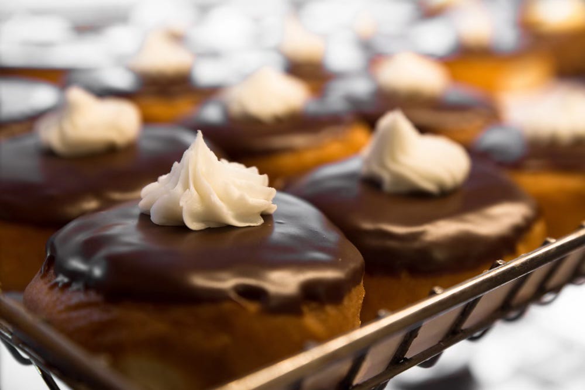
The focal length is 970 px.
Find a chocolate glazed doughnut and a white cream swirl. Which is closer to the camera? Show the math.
Chocolate glazed doughnut: pixel (423, 229), depth ≈ 28.9 cm
White cream swirl: pixel (208, 193), depth ≈ 25.4 cm
Comparison: 25.4 < 28.9
Closer: white cream swirl
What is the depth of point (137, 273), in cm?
23.3
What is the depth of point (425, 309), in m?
0.226
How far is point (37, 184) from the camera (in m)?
0.307
